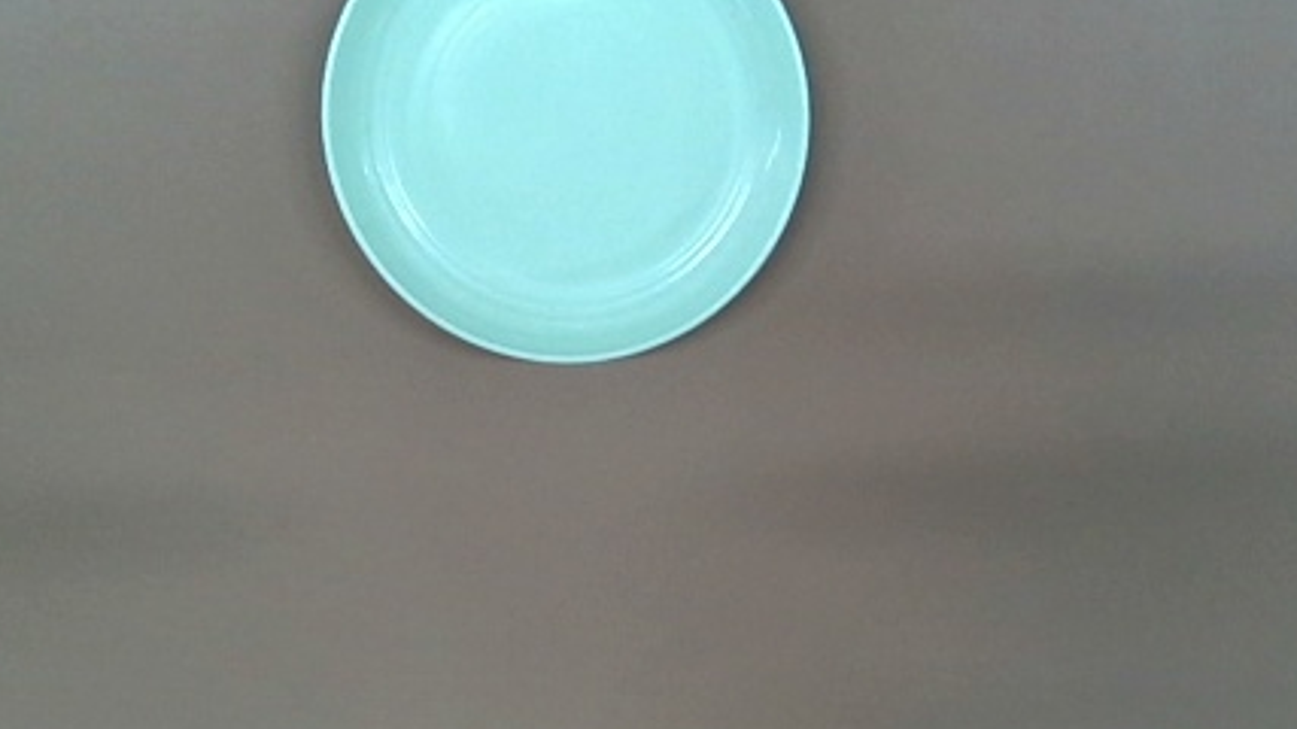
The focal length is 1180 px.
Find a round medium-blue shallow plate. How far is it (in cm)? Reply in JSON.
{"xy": [566, 83], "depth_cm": 49.4}
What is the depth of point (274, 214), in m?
0.51
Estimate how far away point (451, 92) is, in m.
0.49
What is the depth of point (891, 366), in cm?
53.5
